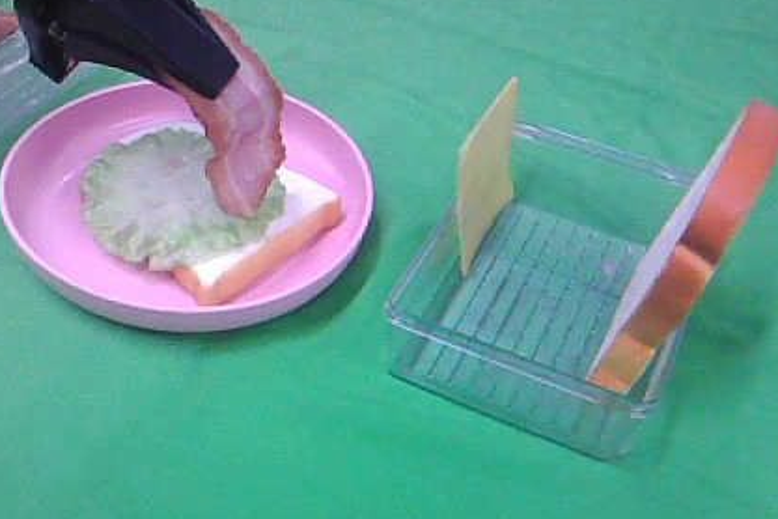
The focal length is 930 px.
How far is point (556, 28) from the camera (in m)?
0.722
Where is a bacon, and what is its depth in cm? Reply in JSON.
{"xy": [239, 122], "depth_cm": 45.4}
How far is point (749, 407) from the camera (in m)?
0.479
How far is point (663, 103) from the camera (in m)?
0.662
